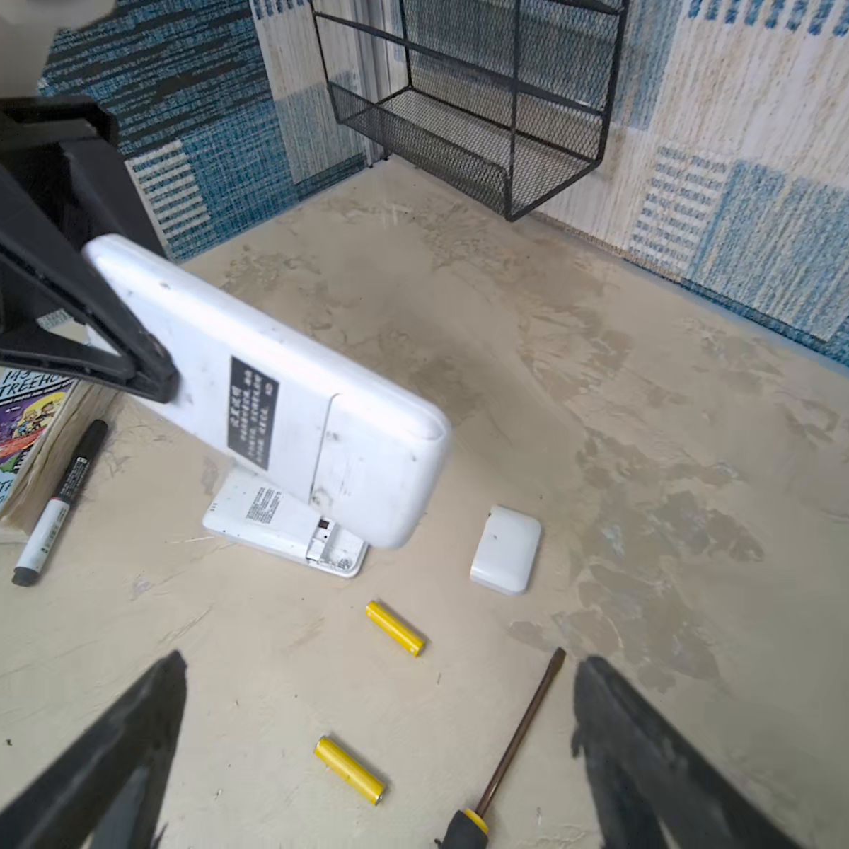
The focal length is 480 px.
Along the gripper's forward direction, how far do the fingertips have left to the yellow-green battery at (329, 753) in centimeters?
about 10 centimeters
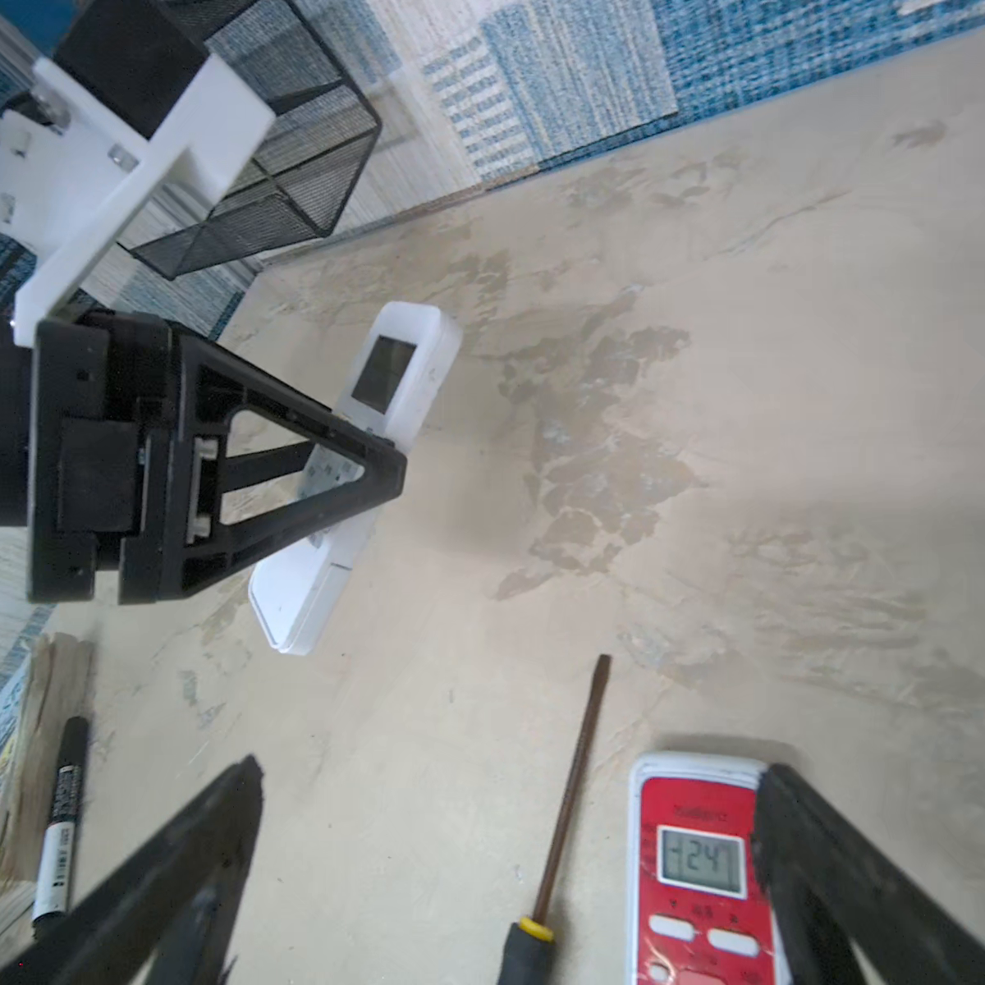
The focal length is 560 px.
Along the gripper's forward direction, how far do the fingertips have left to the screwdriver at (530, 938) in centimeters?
about 5 centimeters
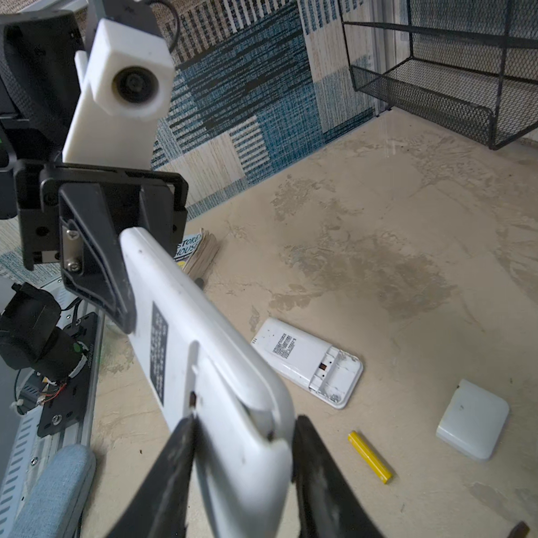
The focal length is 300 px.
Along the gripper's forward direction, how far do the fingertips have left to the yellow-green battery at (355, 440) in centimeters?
about 12 centimeters
